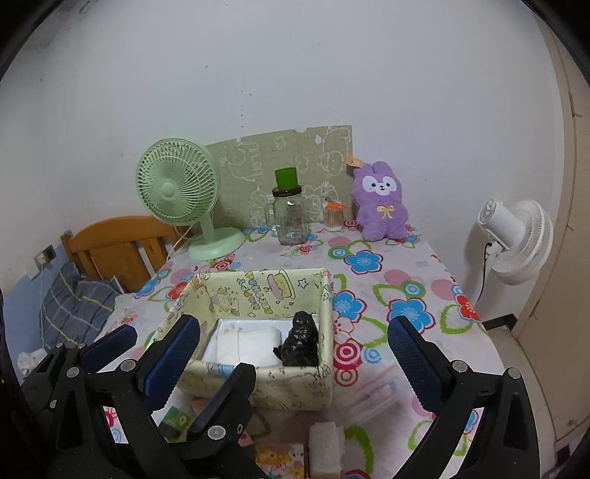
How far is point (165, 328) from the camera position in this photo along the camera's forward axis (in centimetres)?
22.8

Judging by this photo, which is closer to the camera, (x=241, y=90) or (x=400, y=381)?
(x=400, y=381)

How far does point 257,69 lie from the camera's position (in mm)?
469

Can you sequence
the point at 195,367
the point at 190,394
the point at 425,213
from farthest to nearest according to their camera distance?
the point at 425,213 > the point at 190,394 > the point at 195,367

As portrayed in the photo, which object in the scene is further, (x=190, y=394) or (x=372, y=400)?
(x=190, y=394)

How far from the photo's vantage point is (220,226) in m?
0.718

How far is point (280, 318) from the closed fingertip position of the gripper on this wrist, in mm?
206

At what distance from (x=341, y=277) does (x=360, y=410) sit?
26.0cm

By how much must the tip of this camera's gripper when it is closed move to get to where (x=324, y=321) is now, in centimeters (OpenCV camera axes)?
(2.9, 3.0, 8.2)

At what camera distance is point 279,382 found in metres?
0.171

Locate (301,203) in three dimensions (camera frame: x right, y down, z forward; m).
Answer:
(0.018, -0.115, 0.528)

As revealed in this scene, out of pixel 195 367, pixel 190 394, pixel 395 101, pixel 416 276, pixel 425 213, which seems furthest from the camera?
pixel 425 213

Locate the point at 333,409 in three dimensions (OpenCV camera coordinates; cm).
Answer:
(4.5, 17.7, 20.9)

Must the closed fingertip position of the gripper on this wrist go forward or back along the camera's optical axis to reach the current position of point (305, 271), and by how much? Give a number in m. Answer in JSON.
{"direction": "forward", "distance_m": 0.163}

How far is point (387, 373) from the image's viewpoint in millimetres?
236

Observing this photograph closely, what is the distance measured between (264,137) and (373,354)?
1.904 ft

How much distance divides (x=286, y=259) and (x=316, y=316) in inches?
8.64

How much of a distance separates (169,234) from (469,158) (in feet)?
3.416

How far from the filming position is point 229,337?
283 mm

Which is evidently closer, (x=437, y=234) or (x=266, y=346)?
(x=266, y=346)

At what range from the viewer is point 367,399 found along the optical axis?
0.694 feet

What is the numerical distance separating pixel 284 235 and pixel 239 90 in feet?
1.422

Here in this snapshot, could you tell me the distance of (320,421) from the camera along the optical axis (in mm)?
198

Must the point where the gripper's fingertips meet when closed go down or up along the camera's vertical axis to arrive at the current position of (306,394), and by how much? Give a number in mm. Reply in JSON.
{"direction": "down", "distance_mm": 98}

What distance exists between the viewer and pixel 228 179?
0.641m

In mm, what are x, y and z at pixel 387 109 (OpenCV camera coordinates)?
(258, -394, 498)

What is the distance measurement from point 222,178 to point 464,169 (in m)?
0.775
